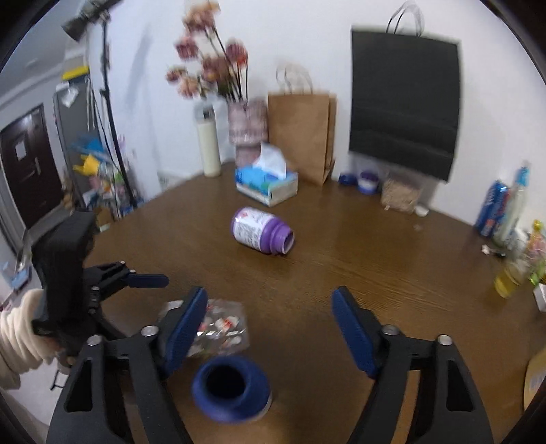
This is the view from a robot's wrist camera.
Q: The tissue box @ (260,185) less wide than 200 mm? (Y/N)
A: Y.
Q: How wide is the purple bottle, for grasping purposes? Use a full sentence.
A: The width across the purple bottle works out to 64 mm.
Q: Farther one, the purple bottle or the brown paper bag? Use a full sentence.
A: Between the purple bottle and the brown paper bag, the greater distance from the camera belongs to the brown paper bag.
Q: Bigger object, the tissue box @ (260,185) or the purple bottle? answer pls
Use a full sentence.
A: For the tissue box @ (260,185) versus the purple bottle, the larger object is the tissue box.
